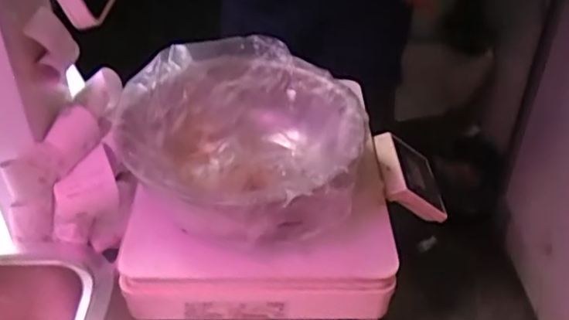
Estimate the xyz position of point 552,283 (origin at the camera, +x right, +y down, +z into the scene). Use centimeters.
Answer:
(66.8, 30.8, 147.5)

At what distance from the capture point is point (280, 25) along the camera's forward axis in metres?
1.481

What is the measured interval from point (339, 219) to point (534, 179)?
1160mm

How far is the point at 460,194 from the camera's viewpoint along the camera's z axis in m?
1.877

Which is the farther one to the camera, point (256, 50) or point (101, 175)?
point (256, 50)

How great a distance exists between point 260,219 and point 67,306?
226 mm

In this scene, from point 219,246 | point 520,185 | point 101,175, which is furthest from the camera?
point 520,185

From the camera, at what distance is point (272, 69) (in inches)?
26.67

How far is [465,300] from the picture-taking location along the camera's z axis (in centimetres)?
165.9

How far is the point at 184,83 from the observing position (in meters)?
0.648

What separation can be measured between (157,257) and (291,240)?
0.399 feet

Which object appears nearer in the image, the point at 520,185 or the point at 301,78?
the point at 301,78

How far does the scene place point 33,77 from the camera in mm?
558

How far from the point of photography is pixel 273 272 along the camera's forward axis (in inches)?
21.07

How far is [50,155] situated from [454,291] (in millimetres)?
1357

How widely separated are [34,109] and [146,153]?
0.393 feet

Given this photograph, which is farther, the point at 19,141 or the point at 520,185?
the point at 520,185

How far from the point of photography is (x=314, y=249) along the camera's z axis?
52.7 centimetres

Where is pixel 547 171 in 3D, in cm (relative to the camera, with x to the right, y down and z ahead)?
(65.0, 2.8, 145.9)

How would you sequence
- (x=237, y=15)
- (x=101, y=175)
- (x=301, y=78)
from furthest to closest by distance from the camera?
(x=237, y=15) > (x=301, y=78) > (x=101, y=175)

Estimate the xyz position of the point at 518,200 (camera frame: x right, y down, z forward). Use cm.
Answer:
(65.0, 11.3, 164.3)

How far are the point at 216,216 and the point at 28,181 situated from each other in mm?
200

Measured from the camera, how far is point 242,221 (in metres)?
0.498
